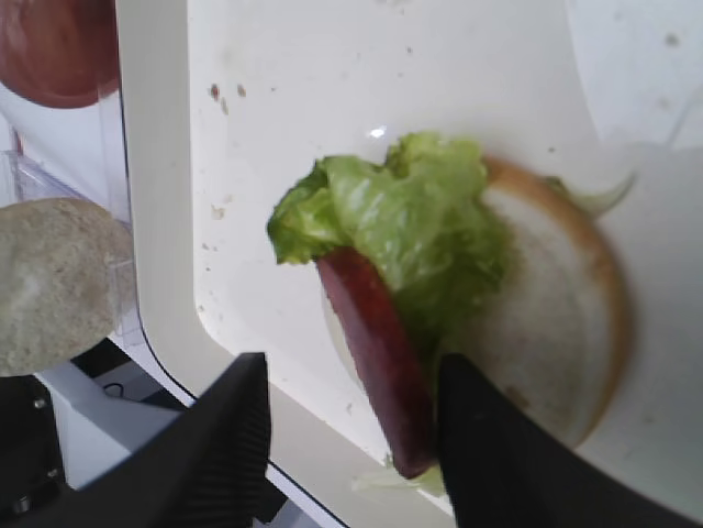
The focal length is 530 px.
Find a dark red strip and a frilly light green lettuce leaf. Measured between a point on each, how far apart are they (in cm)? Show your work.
Dark red strip: at (380, 351), depth ≈ 11.6 cm
Frilly light green lettuce leaf: at (402, 213), depth ≈ 11.6 cm
Difference in the image plane ≈ 3.0 cm
Depth difference = 11.6 - 11.6 = 0.0 cm
Distance = √(difference in the image plane² + depth difference²) = √(3.0² + 0.0²) = 3.0 cm
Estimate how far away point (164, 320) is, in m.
0.26
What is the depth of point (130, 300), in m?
0.25
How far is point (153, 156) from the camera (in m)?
0.22
